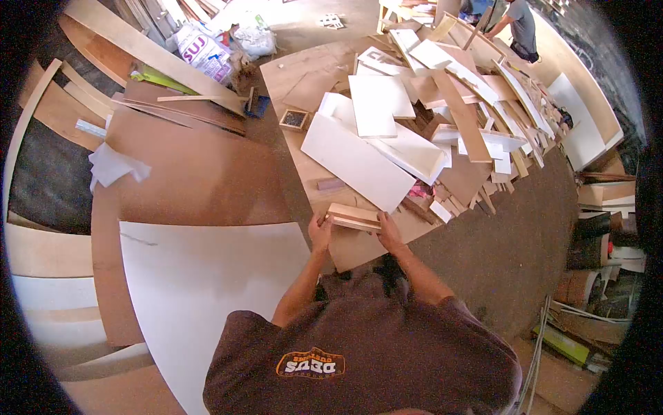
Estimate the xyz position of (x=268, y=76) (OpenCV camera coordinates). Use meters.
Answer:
(-0.335, -0.685, 0.999)

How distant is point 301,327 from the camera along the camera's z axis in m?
0.368

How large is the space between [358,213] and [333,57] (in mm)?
917

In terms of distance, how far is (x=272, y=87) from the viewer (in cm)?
98.0

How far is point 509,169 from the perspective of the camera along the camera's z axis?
0.664 metres

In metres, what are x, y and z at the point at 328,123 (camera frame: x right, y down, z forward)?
(-0.001, -0.280, 0.750)

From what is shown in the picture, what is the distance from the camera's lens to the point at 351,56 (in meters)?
1.013

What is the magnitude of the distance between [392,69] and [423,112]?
26.9 centimetres

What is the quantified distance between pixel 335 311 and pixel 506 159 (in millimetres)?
897

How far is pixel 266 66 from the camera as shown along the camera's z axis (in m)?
1.009

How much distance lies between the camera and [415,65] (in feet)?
2.585

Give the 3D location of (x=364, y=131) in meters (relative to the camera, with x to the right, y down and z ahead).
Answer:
(0.128, -0.249, 0.734)

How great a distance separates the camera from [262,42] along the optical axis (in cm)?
185.0

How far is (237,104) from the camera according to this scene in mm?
1796

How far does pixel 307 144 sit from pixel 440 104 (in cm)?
56.2

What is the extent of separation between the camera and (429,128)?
82.6cm
